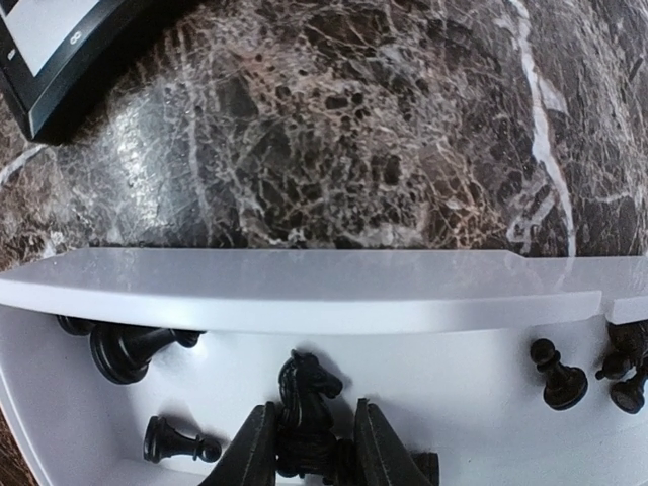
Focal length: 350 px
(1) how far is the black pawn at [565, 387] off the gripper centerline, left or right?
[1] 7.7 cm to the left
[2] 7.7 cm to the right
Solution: [2]
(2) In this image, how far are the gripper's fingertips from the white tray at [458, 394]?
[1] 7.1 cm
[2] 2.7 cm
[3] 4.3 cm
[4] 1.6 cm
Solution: [3]
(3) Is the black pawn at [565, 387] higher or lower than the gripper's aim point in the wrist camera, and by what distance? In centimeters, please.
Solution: 1.2 cm up.
